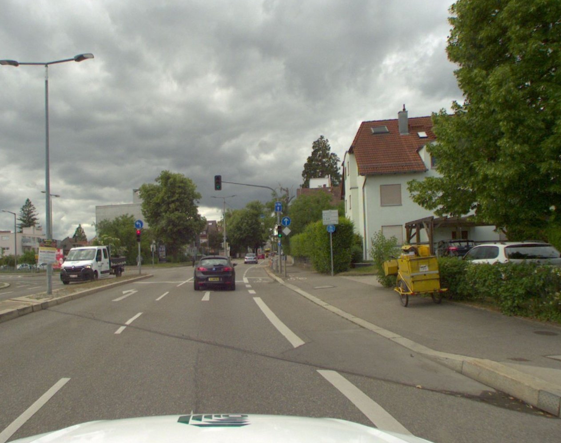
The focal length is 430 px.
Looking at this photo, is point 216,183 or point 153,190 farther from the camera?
point 153,190

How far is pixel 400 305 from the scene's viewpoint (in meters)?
11.5

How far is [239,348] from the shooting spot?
22.2 ft

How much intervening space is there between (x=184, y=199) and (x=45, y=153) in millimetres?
52361

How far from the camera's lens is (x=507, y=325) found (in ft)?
28.2

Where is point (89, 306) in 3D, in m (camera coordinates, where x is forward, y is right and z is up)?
(12.08, -5.77, -2.52)

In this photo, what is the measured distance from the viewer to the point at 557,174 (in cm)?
811

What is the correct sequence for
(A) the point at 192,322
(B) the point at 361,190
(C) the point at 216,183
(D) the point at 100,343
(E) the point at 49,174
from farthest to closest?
(B) the point at 361,190, (C) the point at 216,183, (E) the point at 49,174, (A) the point at 192,322, (D) the point at 100,343

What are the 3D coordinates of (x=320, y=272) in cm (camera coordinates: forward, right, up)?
(2708, 224, -313)

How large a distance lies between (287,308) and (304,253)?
20.2m

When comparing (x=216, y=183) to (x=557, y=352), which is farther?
(x=216, y=183)

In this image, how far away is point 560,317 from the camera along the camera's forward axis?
27.9 feet

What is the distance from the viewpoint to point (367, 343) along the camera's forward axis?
7.47 metres

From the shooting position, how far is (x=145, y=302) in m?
13.0

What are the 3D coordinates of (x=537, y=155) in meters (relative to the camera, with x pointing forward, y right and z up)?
(8.26, 4.22, 1.06)

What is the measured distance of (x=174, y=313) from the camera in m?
10.7

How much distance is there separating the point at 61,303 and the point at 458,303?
36.5ft

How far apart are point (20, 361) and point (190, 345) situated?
2656mm

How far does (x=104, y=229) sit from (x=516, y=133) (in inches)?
2220

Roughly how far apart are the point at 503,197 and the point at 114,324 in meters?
8.11

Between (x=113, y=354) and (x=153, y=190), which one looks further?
(x=153, y=190)

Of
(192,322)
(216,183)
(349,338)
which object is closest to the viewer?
(349,338)

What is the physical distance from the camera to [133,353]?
637 centimetres
